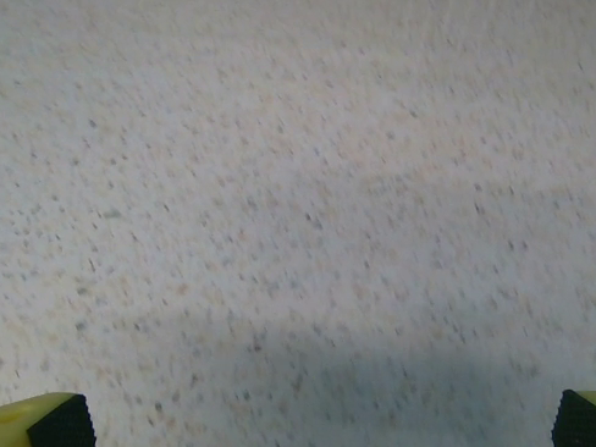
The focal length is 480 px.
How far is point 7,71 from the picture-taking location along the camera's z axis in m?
0.315

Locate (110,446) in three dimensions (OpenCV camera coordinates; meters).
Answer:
(-0.067, 0.079, 0.169)

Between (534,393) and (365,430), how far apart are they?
0.069 m

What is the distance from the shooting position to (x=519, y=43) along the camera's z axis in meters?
0.345

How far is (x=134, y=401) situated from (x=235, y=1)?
0.311 meters

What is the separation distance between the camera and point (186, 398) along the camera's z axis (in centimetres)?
18.0

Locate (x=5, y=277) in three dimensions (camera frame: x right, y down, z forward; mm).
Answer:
(-130, 24, 214)

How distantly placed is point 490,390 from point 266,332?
9.1 centimetres

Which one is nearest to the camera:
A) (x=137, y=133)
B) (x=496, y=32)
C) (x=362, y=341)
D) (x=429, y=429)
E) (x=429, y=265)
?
(x=429, y=429)

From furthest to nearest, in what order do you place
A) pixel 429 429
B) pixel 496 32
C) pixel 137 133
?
1. pixel 496 32
2. pixel 137 133
3. pixel 429 429

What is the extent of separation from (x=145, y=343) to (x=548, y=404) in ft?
0.527

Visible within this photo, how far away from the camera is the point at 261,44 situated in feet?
1.113

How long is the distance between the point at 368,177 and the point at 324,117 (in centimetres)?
5.4

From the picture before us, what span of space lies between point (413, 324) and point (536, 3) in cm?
32.3

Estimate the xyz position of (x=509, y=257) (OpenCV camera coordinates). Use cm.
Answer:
(10.0, 1.6, 22.2)

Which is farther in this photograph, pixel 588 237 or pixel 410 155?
pixel 410 155

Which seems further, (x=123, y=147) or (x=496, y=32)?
(x=496, y=32)

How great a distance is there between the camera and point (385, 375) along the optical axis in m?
0.185

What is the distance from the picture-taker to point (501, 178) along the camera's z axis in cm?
25.5

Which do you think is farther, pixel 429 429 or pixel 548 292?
pixel 548 292

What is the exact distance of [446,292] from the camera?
0.210 metres

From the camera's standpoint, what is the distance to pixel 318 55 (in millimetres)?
331

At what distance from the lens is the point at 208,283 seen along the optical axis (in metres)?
0.212
